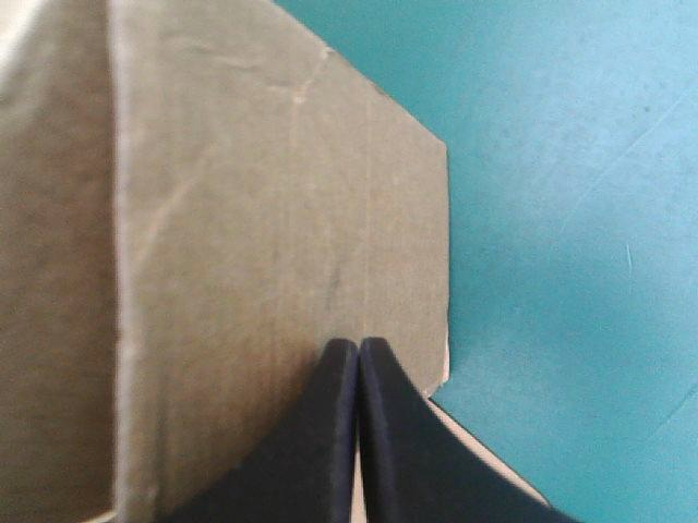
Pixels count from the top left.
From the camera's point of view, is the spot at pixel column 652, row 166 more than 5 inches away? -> Yep.
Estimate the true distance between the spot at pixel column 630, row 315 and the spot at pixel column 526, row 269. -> Around 42 millimetres, point to point.
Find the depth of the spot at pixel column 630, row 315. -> Close to 211 millimetres.
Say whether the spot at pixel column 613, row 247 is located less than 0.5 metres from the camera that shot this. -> Yep.
